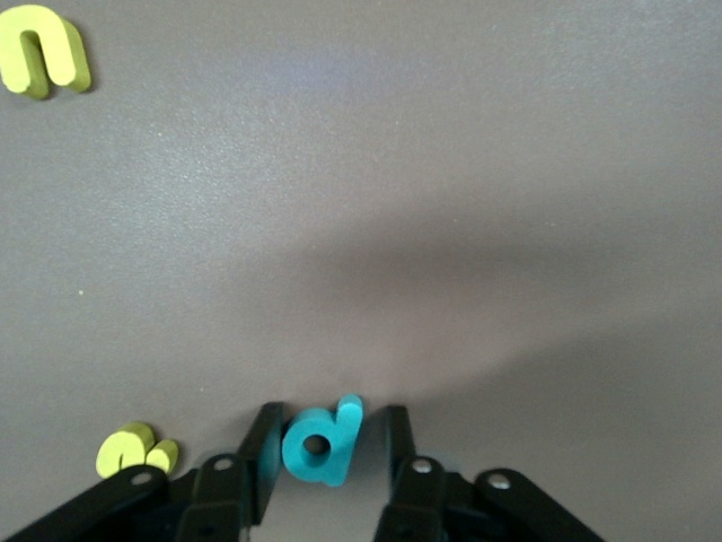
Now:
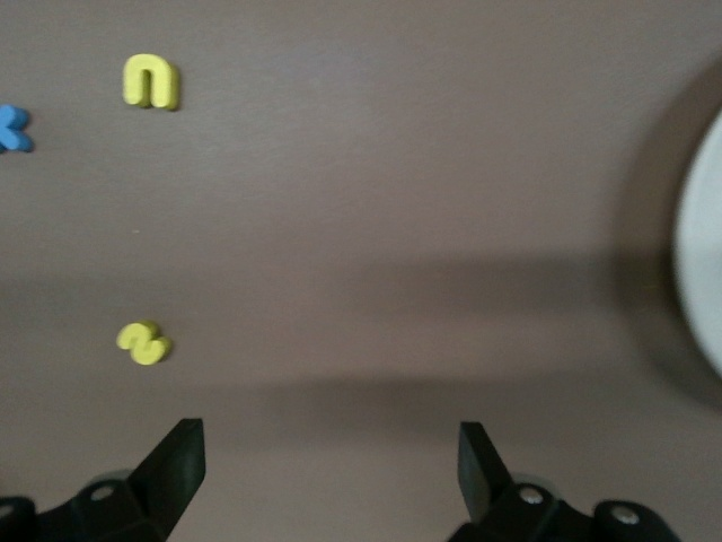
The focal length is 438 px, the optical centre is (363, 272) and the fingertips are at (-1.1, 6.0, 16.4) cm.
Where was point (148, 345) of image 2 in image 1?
[148, 458]
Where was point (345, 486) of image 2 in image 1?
out of view
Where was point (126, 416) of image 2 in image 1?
out of view
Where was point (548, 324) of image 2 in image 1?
out of view
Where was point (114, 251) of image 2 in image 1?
[54, 331]
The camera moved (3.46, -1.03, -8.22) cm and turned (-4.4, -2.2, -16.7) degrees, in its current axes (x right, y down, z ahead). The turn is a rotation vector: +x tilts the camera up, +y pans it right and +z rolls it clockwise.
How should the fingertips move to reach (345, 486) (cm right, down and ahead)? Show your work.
Match in image 1: out of view, so can't triangulate
Estimated depth ~ 25.2 cm
Right of the camera = (x - centre x) * depth / focal length = (345 - 363) * 25.2 / 438 = -1.0 cm
Down from the camera = (y - centre y) * depth / focal length = (486 - 272) * 25.2 / 438 = 12.3 cm
From the fingertips = (right, down, depth) - fingertips = (-1.0, 12.3, 25.2) - (-1.1, 6.0, 16.4) = (0.1, 6.3, 8.8) cm
If I closed now, would that point be between the fingertips? no
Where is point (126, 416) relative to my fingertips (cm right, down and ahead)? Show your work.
Match in image 1: out of view, so can't triangulate
Estimated depth ~ 25.7 cm
Right of the camera ~ -14.1 cm
Down from the camera ~ 8.5 cm
From the fingertips = (right, down, depth) - fingertips = (-14.1, 8.5, 25.7) - (-1.1, 6.0, 16.4) = (-13.0, 2.5, 9.3) cm
If I closed now, would that point be between the fingertips? no
